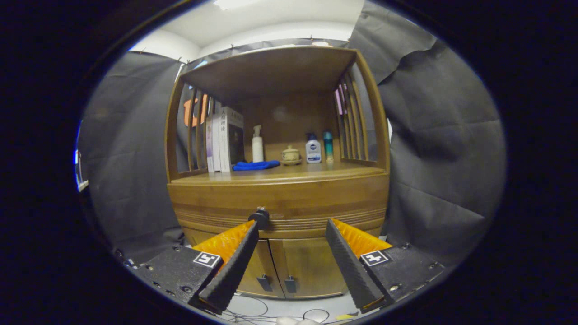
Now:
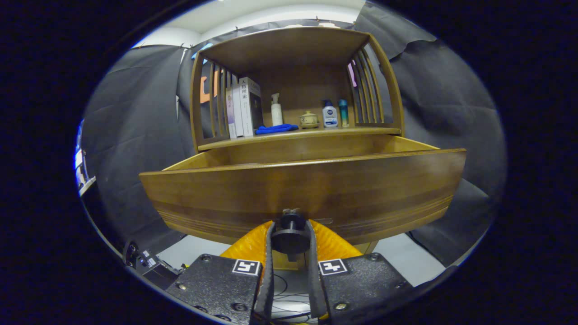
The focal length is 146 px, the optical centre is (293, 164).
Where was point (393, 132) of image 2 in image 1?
[377, 174]
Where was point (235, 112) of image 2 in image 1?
[213, 144]
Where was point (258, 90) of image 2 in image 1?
[240, 121]
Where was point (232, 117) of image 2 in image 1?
[211, 150]
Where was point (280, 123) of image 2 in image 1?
[260, 158]
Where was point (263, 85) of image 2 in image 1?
[246, 115]
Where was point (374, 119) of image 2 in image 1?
[358, 155]
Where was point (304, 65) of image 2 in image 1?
[289, 93]
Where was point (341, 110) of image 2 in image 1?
[326, 144]
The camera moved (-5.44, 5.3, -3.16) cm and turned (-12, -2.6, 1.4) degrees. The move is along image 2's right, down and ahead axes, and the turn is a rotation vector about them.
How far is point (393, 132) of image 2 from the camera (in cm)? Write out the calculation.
In image 1: (377, 174)
Lens distortion: too large to triangulate
Depth ≈ 29.1 cm
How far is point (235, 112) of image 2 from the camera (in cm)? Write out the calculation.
In image 1: (213, 144)
Lens distortion: too large to triangulate
Depth ≈ 49.4 cm
